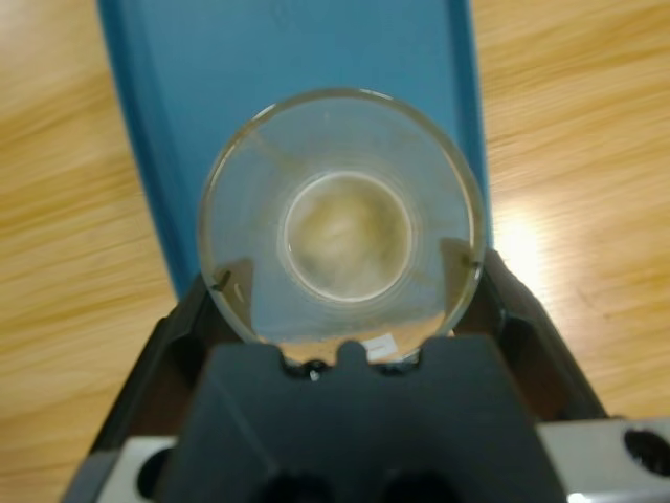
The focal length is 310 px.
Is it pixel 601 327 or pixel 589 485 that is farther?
pixel 601 327

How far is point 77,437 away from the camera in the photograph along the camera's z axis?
0.668ft

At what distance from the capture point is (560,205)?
0.543 feet

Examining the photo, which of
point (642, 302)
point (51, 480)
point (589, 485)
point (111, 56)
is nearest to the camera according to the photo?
point (589, 485)

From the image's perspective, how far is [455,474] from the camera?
1.57 inches

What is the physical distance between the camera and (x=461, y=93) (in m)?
0.15

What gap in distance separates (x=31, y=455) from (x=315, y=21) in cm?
32.9

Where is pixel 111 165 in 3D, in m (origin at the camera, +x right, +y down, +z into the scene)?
(-0.125, -0.058, 0.168)

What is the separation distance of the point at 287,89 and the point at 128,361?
0.18 m

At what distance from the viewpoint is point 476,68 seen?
152mm

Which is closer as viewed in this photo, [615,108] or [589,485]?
[589,485]

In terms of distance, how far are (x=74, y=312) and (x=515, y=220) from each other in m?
0.26

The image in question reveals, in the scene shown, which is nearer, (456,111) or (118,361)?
(456,111)

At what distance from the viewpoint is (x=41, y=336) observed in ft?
0.62

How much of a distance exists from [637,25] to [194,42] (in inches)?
8.75

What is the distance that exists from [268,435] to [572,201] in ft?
0.62

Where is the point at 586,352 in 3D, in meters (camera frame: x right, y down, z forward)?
(0.145, 0.048, 0.183)

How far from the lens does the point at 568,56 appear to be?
0.494 feet

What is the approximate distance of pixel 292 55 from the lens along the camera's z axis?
15.3cm

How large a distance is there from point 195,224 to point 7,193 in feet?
0.37

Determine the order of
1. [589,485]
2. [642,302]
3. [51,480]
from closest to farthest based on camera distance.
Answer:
[589,485], [642,302], [51,480]

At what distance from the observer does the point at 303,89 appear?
0.16m

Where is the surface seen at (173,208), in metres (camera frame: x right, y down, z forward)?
(-0.092, -0.035, 0.169)
